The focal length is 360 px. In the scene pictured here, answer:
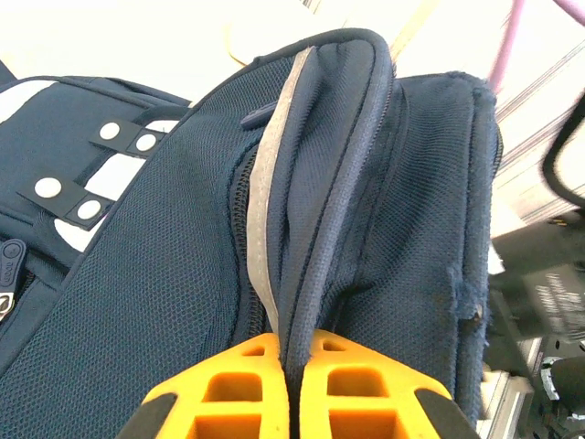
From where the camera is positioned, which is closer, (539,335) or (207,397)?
(207,397)

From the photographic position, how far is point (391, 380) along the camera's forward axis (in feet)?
0.214

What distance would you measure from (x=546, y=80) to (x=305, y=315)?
0.674 metres

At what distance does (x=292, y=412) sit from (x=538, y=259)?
15.0 cm

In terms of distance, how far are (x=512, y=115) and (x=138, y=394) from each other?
0.703 meters

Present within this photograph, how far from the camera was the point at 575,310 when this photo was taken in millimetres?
159

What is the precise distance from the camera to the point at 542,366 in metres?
0.434

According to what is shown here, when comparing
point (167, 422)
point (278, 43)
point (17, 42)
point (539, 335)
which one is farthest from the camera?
point (278, 43)

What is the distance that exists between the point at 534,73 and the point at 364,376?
26.48 inches

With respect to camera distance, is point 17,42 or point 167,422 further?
point 17,42

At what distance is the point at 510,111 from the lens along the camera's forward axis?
0.613m

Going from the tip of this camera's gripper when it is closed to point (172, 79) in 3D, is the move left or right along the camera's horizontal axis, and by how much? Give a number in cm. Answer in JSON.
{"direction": "left", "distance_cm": 15.2}

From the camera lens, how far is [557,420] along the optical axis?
41.9 centimetres

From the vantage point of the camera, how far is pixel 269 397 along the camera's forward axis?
0.061 meters

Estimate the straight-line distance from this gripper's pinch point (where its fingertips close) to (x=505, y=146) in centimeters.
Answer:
70.0

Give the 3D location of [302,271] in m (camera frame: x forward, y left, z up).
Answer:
(0.076, -0.003, -0.011)

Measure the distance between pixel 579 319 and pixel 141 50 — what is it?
512 mm

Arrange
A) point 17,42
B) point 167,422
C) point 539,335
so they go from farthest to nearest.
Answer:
point 17,42
point 539,335
point 167,422

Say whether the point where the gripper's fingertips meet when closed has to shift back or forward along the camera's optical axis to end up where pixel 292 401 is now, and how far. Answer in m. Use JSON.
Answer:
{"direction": "back", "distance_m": 0.024}

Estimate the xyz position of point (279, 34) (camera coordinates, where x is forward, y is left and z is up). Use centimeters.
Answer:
(53.5, 1.5, 27.8)

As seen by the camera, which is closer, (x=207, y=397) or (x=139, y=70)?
(x=207, y=397)

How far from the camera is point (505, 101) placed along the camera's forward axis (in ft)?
1.996

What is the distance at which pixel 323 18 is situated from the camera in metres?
0.731

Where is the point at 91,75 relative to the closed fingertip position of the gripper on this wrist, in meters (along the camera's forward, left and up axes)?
(0.316, 0.230, 0.200)

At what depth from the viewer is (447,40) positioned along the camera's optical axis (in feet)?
2.020

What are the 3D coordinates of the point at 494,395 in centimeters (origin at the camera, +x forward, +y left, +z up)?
(41.5, -24.1, -20.6)

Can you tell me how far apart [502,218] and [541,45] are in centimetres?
27.1
